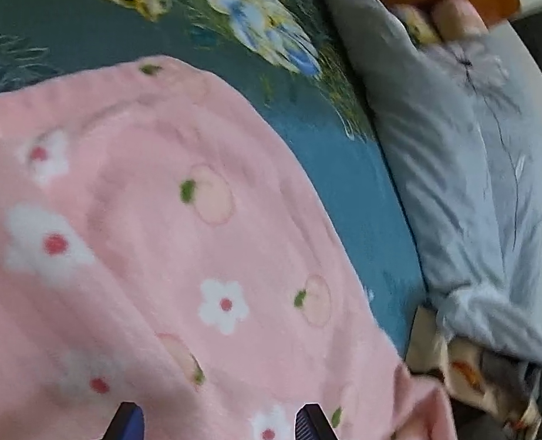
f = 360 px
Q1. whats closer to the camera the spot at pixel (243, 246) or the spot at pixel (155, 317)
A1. the spot at pixel (155, 317)

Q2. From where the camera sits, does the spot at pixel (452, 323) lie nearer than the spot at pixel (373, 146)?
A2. yes

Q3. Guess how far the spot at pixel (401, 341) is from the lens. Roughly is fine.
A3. 14 inches

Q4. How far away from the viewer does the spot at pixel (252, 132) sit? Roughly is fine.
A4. 10 inches

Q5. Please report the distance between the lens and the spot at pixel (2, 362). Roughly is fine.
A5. 4 inches

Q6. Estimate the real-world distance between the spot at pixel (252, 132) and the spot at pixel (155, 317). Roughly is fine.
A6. 6 inches

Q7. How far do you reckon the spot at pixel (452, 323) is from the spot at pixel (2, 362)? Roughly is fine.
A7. 16 inches

